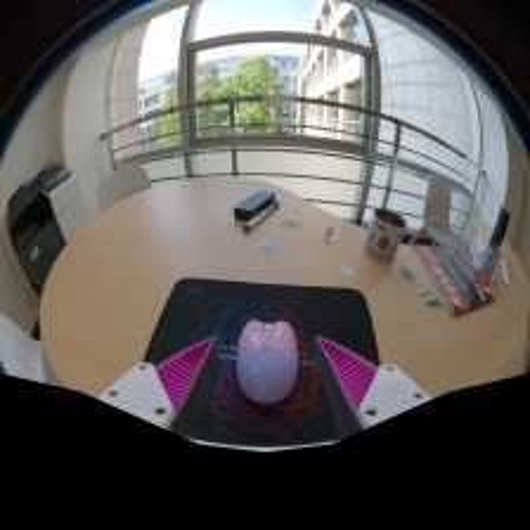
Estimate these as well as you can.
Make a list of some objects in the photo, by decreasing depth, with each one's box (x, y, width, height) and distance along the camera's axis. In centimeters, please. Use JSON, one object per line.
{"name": "white chair", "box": [97, 163, 54, 50], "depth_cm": 89.9}
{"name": "blue marker pen", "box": [244, 201, 35, 31], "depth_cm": 50.1}
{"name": "small sticker", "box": [279, 218, 24, 14], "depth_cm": 45.9}
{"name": "small sticker", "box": [324, 227, 14, 17], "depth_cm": 42.8}
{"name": "small sticker", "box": [258, 239, 19, 14], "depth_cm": 39.9}
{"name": "small sticker", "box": [395, 265, 24, 19], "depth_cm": 33.7}
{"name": "red and white mug", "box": [364, 208, 43, 55], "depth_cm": 31.7}
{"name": "small sticker", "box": [416, 289, 26, 21], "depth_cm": 28.4}
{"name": "pink and purple computer mouse", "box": [237, 319, 61, 86], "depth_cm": 19.4}
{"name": "black mouse pad", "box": [144, 279, 237, 168], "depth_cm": 17.3}

